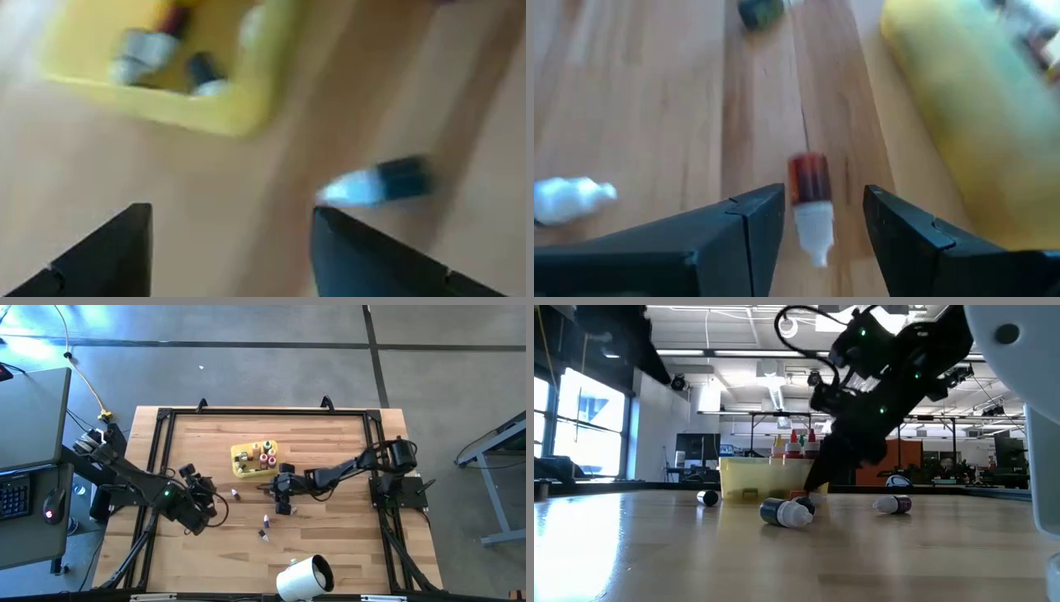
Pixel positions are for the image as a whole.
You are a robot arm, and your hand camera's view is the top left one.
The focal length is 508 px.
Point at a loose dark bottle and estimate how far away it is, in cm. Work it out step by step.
Pixel: (376, 183)
Edge pixels: (317, 197), (431, 172)
Span in the image = √((431 - 317)² + (197 - 172)²) = 117 px
Physical span ≈ 5.7 cm
Distance from the camera = focal length · physical span / span in the image = 508 · 5.7 / 117 = 24.7 cm
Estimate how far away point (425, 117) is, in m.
0.266
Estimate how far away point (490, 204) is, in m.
0.240
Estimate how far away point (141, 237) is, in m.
0.088
